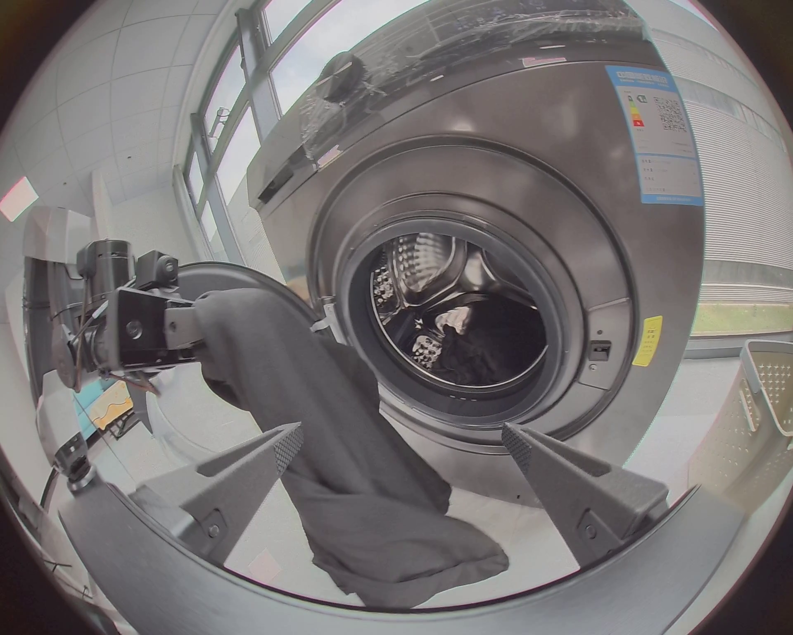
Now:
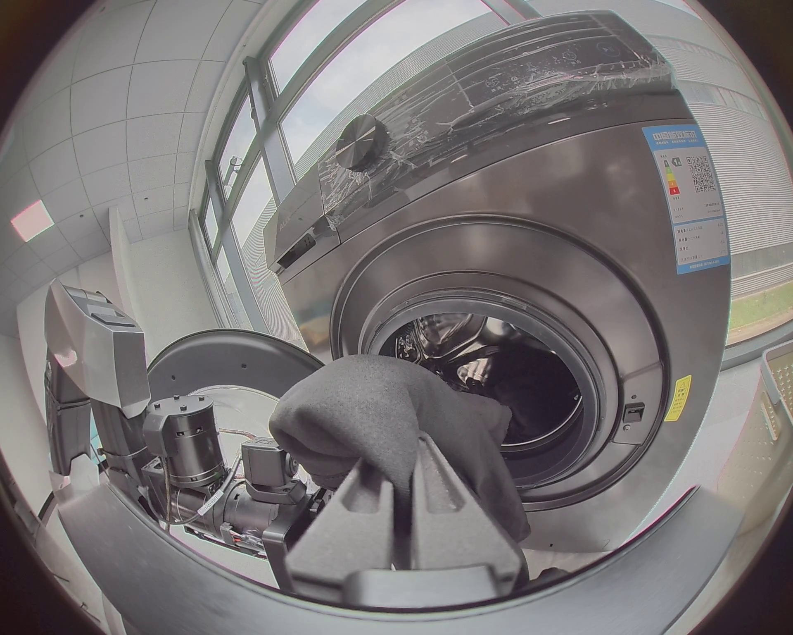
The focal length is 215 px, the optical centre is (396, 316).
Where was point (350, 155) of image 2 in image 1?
[327, 86]
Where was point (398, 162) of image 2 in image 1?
[370, 91]
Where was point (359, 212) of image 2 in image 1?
[335, 139]
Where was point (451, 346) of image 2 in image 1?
[430, 294]
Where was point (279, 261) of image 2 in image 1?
[259, 196]
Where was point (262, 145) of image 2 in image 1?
[250, 95]
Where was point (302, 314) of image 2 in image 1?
[281, 251]
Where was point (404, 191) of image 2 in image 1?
[378, 112]
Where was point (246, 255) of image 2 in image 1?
[232, 212]
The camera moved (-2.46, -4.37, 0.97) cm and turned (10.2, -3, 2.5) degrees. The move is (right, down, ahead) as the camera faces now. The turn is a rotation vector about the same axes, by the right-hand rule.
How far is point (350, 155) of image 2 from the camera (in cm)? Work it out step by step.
Match in image 1: (327, 86)
Lens distortion: too large to triangulate
Depth by eye ≈ 18.4 cm
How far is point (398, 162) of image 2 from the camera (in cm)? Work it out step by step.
Match in image 1: (370, 91)
Lens distortion: too large to triangulate
Depth by eye ≈ 16.7 cm
